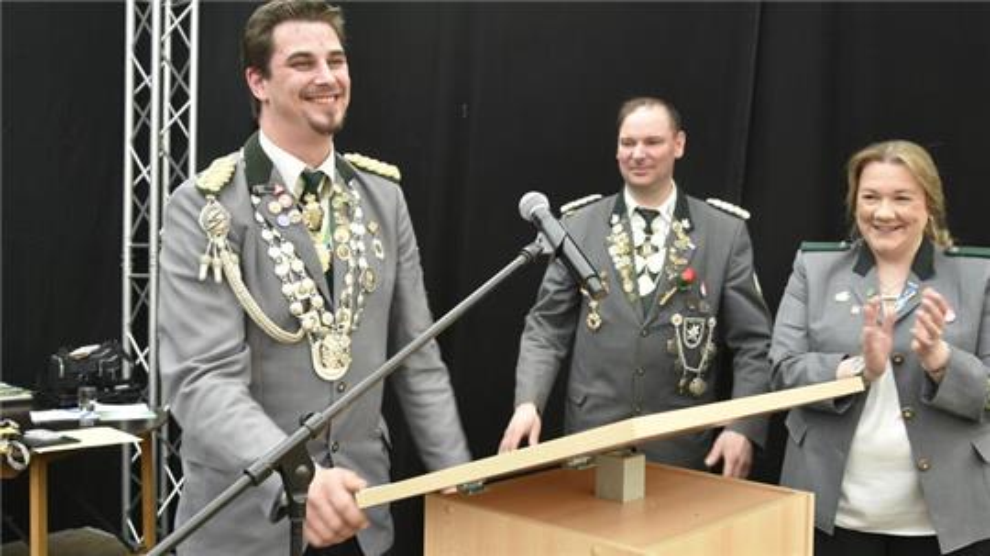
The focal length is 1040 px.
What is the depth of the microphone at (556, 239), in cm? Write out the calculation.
Opposite edges: (522, 195), (605, 292)
Physical size across the view ≈ 19.1 cm
Apparent size = √((605 − 522)² + (292 − 195)²) = 128 px
Depth = focal length × physical size ÷ apparent size = 1040 × 19.1 ÷ 128 = 155.2 cm
